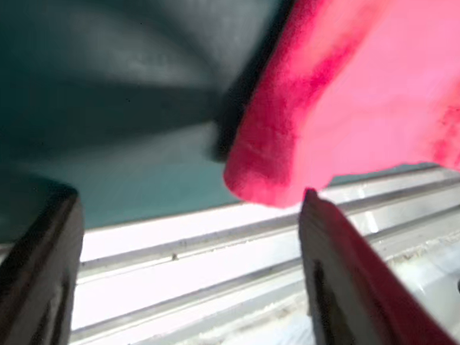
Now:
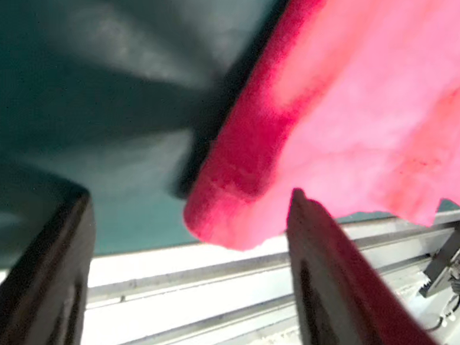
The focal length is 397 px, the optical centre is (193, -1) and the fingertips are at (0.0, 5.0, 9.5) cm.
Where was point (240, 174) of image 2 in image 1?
[276, 136]
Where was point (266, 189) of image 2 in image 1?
[303, 149]
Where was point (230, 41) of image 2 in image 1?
[255, 6]
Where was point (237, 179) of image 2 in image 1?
[273, 140]
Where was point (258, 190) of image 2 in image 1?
[295, 150]
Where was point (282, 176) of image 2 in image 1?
[319, 135]
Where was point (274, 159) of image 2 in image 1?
[309, 119]
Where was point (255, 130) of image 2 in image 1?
[288, 92]
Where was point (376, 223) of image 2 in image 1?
[421, 172]
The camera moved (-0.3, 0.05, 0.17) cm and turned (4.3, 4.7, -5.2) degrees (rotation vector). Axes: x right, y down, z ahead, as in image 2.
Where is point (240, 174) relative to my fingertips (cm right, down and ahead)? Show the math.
In image 1: (276, 136)
Lens distortion: small, but non-square pixels can throw off triangulation
Estimated depth ≈ 10.5 cm
Right of the camera ≈ 1.2 cm
Down from the camera ≈ 4.4 cm
Offset = (right, down, depth) - fingertips = (1.2, 4.4, 10.5) - (0.0, 5.0, 9.5) = (1.2, -0.6, 1.0) cm
Between the fingers? maybe
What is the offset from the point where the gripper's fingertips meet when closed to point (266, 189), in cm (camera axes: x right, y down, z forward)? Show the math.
In image 1: (303, 149)
Lens distortion: small, but non-square pixels can throw off triangulation
Estimated depth ≈ 11.0 cm
Right of the camera ≈ 2.0 cm
Down from the camera ≈ 4.9 cm
Offset = (right, down, depth) - fingertips = (2.0, 4.9, 11.0) - (0.0, 5.0, 9.5) = (2.0, -0.1, 1.5) cm
Between the fingers? maybe
